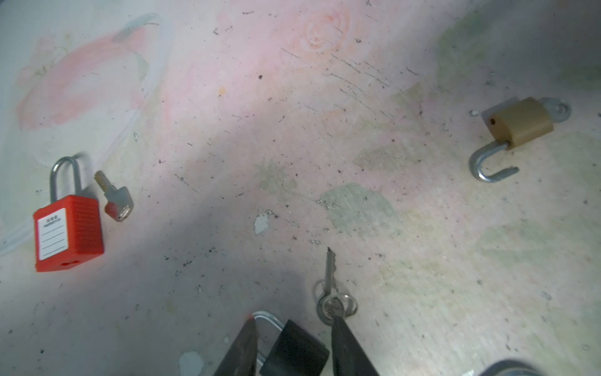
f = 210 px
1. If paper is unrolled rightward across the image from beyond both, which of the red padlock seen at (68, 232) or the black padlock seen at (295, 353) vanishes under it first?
The red padlock
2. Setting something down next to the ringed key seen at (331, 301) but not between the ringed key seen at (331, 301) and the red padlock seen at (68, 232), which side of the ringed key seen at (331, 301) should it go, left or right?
Right
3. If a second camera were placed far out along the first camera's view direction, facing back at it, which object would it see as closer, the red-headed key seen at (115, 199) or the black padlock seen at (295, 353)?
The red-headed key
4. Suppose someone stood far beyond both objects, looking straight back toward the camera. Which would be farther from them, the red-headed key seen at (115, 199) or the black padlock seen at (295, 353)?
The black padlock
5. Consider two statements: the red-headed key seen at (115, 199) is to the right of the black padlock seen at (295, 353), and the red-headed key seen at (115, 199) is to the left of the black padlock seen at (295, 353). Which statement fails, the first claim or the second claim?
The first claim
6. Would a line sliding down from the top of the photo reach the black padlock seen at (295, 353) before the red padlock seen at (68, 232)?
No
